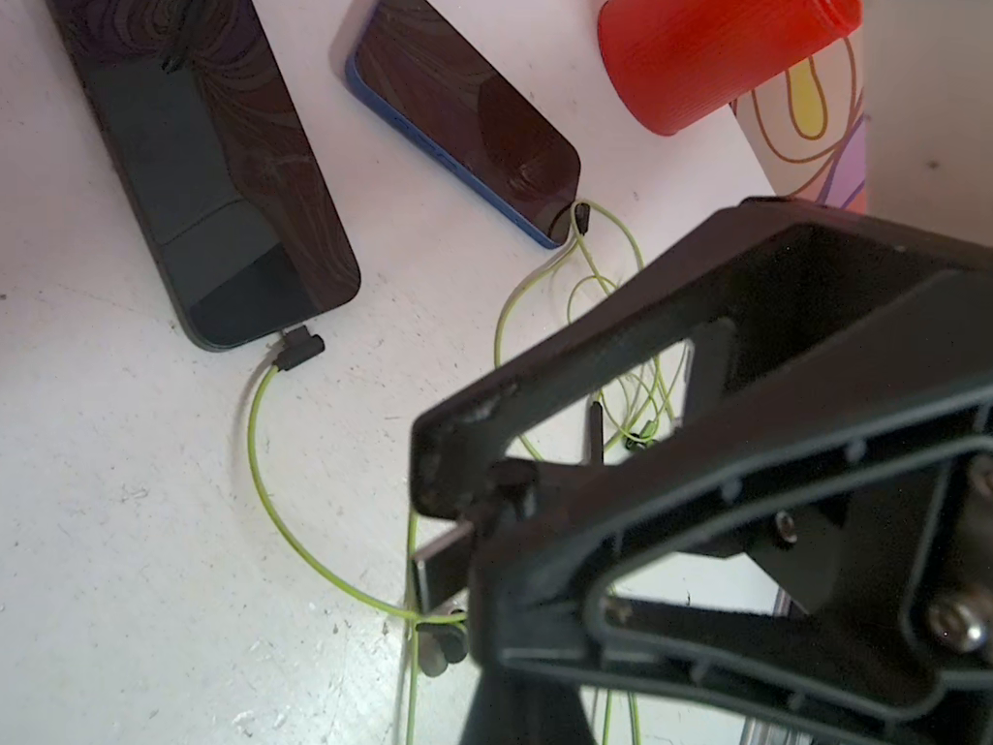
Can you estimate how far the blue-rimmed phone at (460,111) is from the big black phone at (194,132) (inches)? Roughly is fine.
That's roughly 5 in.
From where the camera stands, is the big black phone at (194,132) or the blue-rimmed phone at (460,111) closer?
Closer: the big black phone
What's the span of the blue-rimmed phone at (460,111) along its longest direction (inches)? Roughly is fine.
Looks like 6 in.
